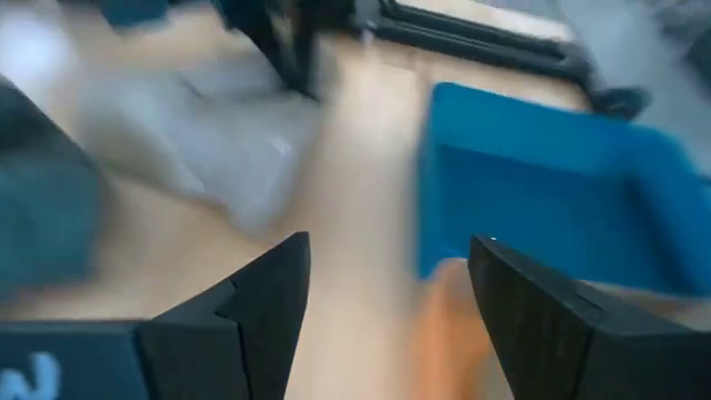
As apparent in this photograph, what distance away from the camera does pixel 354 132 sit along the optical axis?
370mm

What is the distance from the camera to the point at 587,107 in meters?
0.468

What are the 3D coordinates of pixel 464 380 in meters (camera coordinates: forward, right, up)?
(0.241, 0.074, -0.122)

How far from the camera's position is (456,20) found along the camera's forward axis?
518mm

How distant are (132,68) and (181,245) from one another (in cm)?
22.4

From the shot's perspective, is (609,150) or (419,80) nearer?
(609,150)

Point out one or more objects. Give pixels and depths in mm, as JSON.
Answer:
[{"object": "tray", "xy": [556, 193], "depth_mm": 364}]

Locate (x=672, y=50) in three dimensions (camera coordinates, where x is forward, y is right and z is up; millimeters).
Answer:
(2674, 2388, 1119)

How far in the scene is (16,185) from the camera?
0.633 ft

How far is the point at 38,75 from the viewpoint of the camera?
34.0cm

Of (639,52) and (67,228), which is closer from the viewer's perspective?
(67,228)

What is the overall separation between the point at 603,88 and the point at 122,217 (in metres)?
0.548

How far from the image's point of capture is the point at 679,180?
0.333 meters

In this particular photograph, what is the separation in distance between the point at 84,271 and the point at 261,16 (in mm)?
199

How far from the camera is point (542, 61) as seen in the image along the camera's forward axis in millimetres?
488

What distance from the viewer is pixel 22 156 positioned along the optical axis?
0.196m

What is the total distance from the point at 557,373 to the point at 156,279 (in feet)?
0.823

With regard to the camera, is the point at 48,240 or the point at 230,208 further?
the point at 230,208
